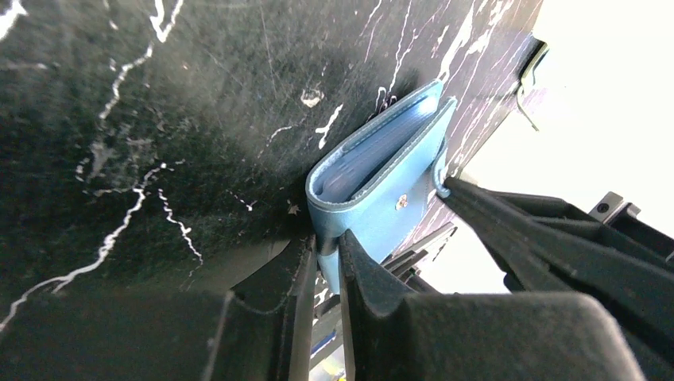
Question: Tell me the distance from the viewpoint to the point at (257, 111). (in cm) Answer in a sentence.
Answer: Seen from the camera, the point at (257, 111) lies at a depth of 8.4 cm.

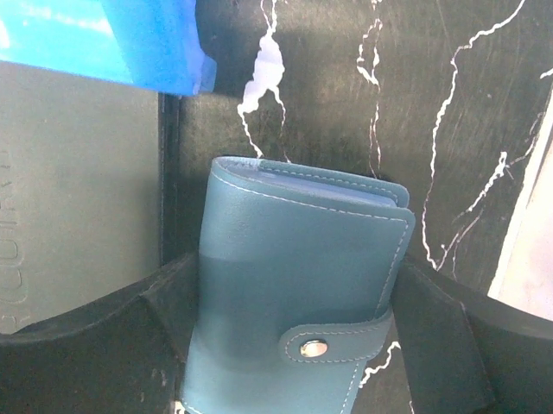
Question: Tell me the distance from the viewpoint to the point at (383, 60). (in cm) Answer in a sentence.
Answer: Seen from the camera, the point at (383, 60) lies at a depth of 13.4 cm.

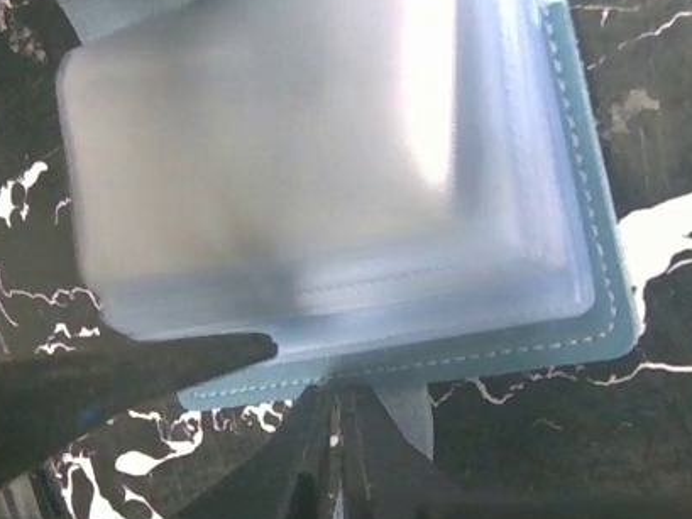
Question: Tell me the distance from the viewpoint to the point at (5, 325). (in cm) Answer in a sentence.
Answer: Seen from the camera, the point at (5, 325) lies at a depth of 20.9 cm.

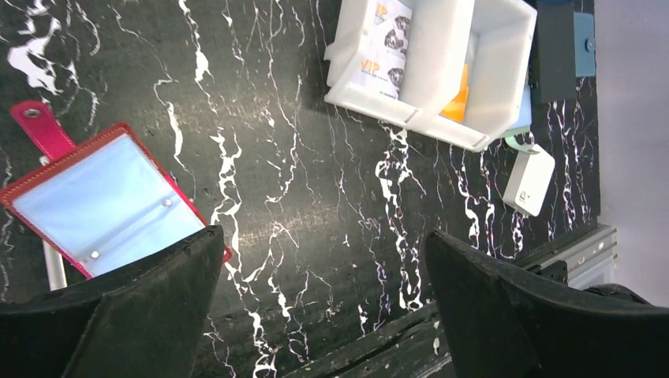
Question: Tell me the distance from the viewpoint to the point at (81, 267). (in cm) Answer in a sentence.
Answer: Seen from the camera, the point at (81, 267) lies at a depth of 28.3 cm.

